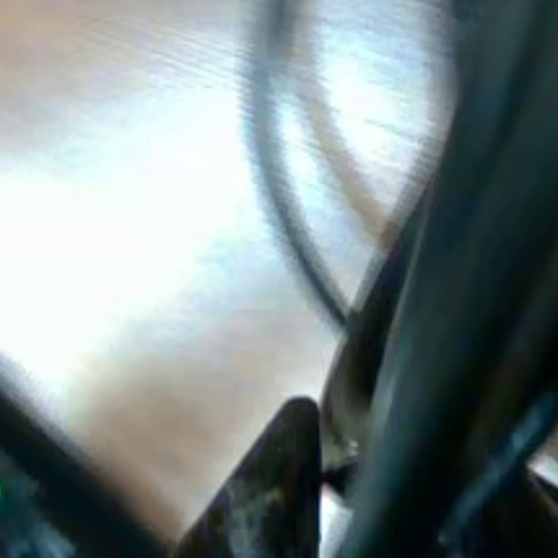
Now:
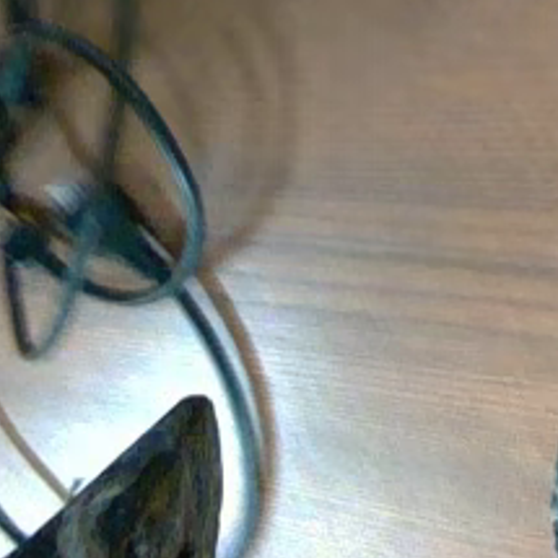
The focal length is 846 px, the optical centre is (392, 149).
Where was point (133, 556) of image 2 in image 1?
on the gripper
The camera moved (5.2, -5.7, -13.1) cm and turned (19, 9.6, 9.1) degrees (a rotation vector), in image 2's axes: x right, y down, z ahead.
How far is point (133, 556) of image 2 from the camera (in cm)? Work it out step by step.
In image 1: it moves with the camera, so can't triangulate
Depth ≈ 6.3 cm
